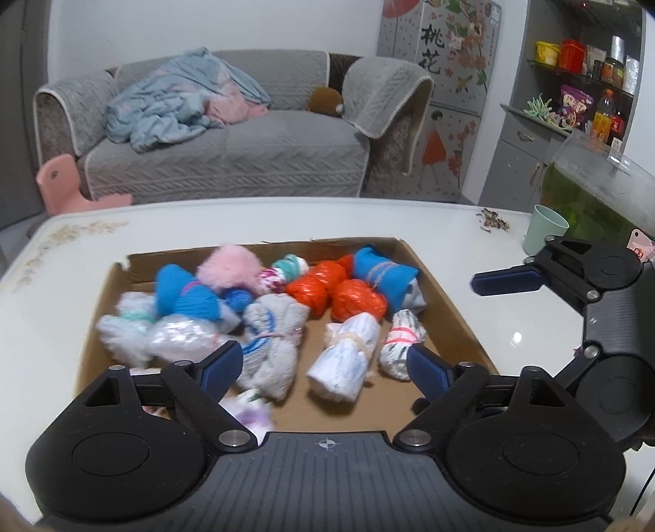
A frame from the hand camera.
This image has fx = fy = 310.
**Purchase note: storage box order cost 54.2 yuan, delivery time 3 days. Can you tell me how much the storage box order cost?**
54.2 yuan

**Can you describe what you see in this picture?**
A cardboard box full of colourful wrapped bundles sits on a white table in front of my black gripper, with a grey sofa, shelves and a decorated cabinet or fridge in the background.

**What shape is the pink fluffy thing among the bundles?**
It is roundish, like a ball.

**Does the cardboard box at (451, 310) lie farther from the camera than the white table at (254, 217)? Yes or no?**
No.

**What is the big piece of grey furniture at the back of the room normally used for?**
It is a sofa, used for sitting or lounging on.

**Camera distance of the point at (346, 356) (cm)?**
22.5

